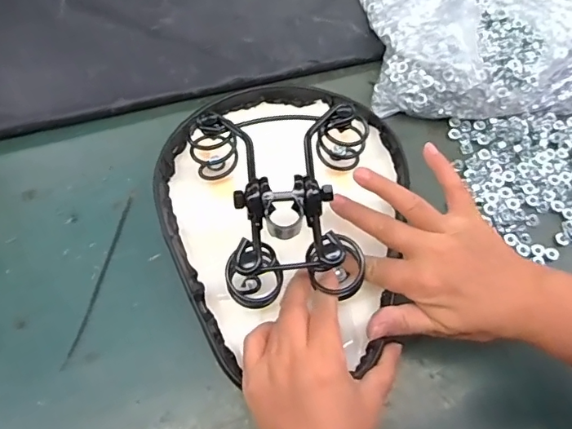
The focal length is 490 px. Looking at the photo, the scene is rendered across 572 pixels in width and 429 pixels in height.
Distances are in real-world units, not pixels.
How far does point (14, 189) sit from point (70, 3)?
245 mm

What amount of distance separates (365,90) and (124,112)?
27.2 cm

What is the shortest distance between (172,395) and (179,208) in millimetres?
161

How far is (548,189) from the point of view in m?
0.496

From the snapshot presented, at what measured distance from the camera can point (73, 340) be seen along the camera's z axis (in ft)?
1.490

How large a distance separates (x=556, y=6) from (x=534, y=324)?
36.8 cm

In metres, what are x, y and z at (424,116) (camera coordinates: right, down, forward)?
(0.150, -0.107, 0.530)

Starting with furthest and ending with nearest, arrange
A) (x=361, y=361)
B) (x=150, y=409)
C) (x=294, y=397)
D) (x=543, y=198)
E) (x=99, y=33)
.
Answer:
(x=99, y=33) → (x=543, y=198) → (x=150, y=409) → (x=361, y=361) → (x=294, y=397)

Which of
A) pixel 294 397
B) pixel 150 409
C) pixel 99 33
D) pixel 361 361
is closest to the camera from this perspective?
pixel 294 397

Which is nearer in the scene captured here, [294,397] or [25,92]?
[294,397]

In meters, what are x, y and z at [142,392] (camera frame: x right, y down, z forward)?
(-0.125, 0.154, 0.437)

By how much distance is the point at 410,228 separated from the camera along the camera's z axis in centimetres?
37.6

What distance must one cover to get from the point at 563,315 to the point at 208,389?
0.283 metres

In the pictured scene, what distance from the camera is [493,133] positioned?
1.718 feet

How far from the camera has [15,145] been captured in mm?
527

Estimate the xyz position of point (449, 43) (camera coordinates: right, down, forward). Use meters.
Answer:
(0.169, -0.178, 0.504)

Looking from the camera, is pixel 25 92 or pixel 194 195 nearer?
pixel 194 195

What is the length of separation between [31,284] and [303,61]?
369 mm

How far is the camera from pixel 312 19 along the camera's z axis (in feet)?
1.897

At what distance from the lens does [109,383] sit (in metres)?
0.441

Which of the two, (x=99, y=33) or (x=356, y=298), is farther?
(x=99, y=33)

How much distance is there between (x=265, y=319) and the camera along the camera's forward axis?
41.0 cm

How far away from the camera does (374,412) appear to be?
350 mm
